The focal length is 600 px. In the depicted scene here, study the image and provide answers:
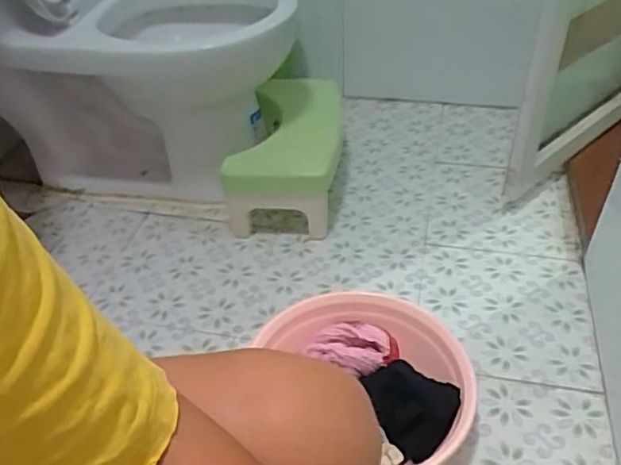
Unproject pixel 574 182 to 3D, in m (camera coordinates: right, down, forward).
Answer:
(0.600, -0.115, 1.360)

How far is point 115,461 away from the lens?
0.266 m

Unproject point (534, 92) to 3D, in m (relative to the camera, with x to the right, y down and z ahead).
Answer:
(0.402, -0.252, 1.074)

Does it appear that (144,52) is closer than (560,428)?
No

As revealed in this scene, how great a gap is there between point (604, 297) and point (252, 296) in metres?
0.659

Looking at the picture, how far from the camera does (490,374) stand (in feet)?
3.159

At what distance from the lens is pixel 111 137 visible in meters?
1.476

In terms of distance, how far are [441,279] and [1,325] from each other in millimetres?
996

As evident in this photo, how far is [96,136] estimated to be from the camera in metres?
1.492

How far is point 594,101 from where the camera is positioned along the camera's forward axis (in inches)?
51.04

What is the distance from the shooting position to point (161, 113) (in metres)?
1.350

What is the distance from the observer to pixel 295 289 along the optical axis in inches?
45.59

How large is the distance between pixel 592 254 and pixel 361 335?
1.700 ft

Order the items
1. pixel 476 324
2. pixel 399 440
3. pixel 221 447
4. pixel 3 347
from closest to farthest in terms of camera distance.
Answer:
1. pixel 3 347
2. pixel 221 447
3. pixel 399 440
4. pixel 476 324

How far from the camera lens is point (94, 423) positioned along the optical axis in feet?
0.831

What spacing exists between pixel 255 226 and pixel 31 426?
1.145 m

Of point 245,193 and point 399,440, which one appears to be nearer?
point 399,440

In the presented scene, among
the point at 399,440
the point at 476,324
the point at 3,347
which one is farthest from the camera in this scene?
the point at 476,324

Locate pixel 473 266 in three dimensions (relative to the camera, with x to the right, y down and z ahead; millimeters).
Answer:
(319, 66, 1167)

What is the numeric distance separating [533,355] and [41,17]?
1100 millimetres

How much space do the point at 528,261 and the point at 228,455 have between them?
982mm

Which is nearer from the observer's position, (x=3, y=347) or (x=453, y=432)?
(x=3, y=347)

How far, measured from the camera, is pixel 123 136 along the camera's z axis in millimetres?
1456
